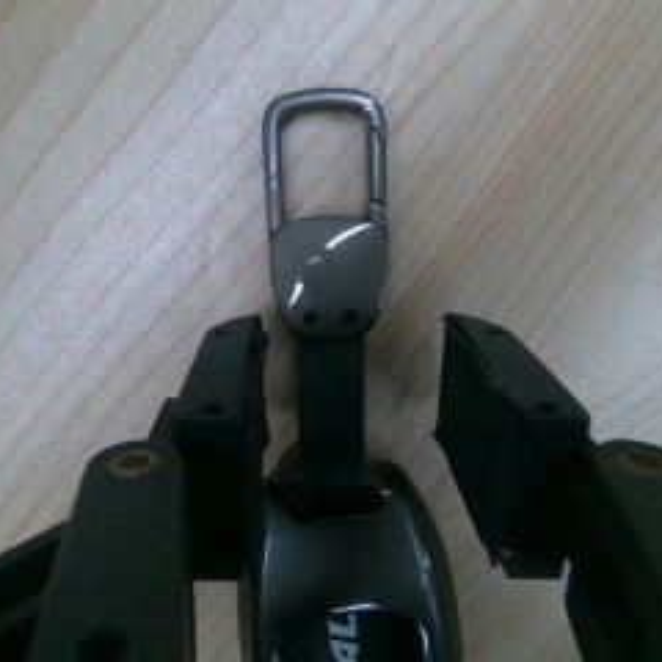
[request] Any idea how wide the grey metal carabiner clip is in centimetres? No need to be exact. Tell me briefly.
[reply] The real width of the grey metal carabiner clip is roughly 2 cm.
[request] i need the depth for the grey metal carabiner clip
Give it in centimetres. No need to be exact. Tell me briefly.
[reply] From the viewpoint of this photo, the grey metal carabiner clip is 9 cm away.
